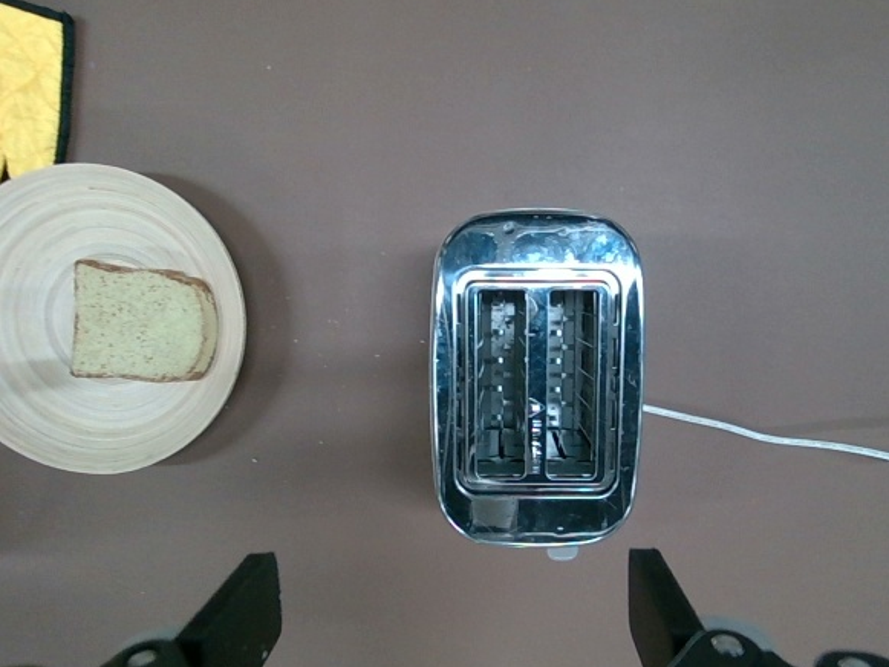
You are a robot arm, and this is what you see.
What's the toast at pixel (143, 322)'s width?
[A] 2.0 in
[B] 5.7 in
[C] 9.7 in
[D] 3.4 in
Answer: [B]
Where along the depth axis is the plate at pixel (61, 419), counting from the camera?
[A] 23.7 in
[B] 10.9 in
Answer: [A]
